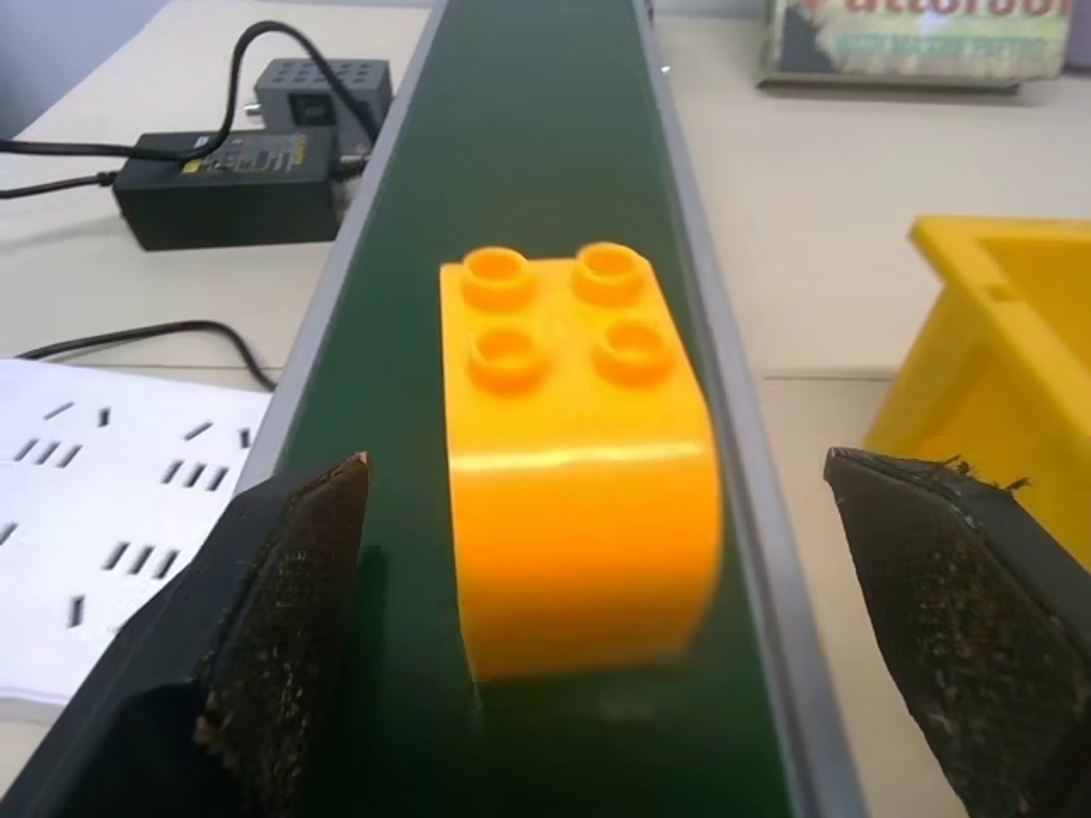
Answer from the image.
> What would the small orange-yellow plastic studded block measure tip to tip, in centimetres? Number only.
6.1
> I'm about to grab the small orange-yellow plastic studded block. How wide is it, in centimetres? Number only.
3.1
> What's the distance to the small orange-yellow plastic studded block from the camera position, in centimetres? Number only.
8.0
